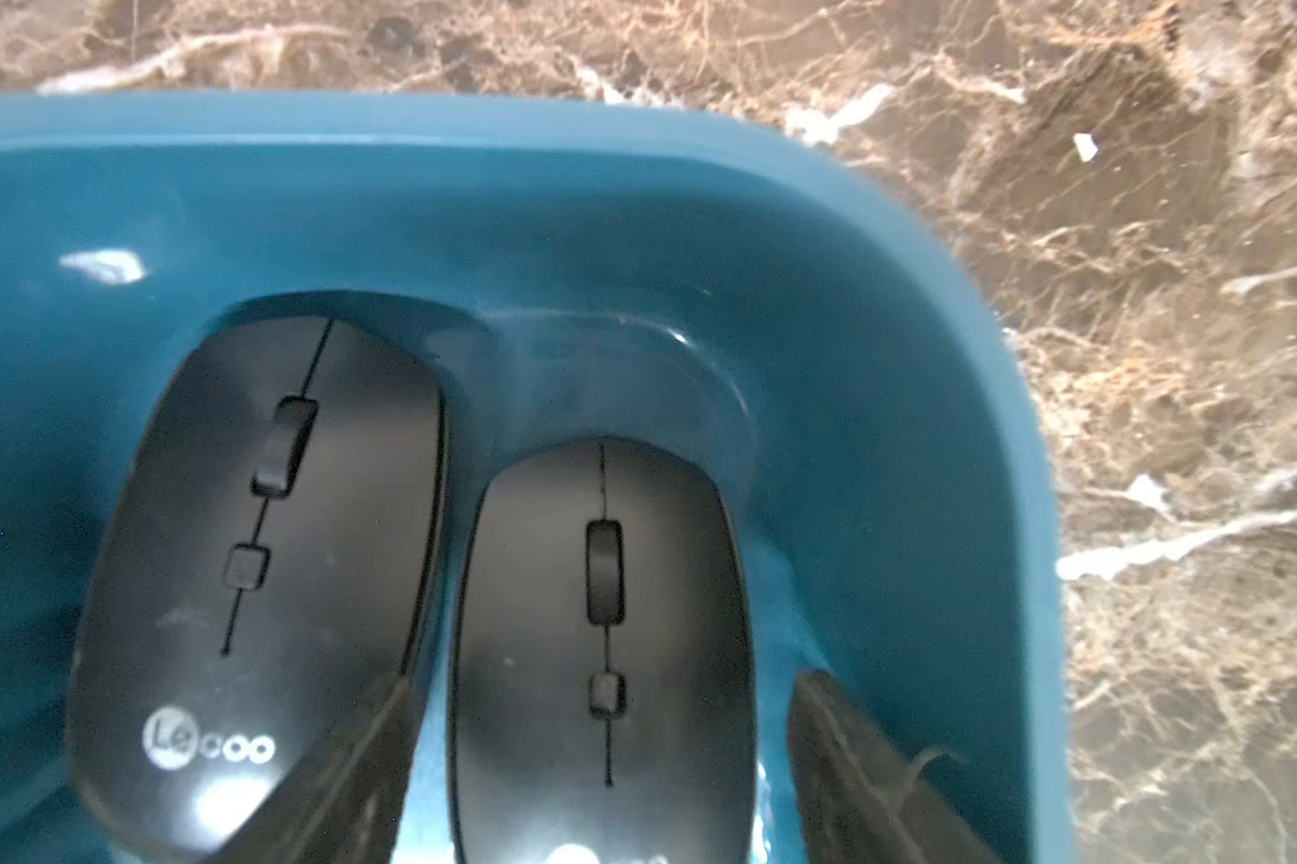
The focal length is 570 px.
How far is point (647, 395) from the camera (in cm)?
12.6
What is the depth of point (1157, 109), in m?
0.15
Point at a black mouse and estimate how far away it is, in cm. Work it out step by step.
Position in the image: (605, 645)
Edge pixels: (454, 665), (753, 665)
Size in pixels = 753 - 454 = 299 px
Real size: about 5.1 cm
Depth = focal length * real size / size in pixels = 570 * 5.1 / 299 = 9.7 cm
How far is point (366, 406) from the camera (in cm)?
10.6
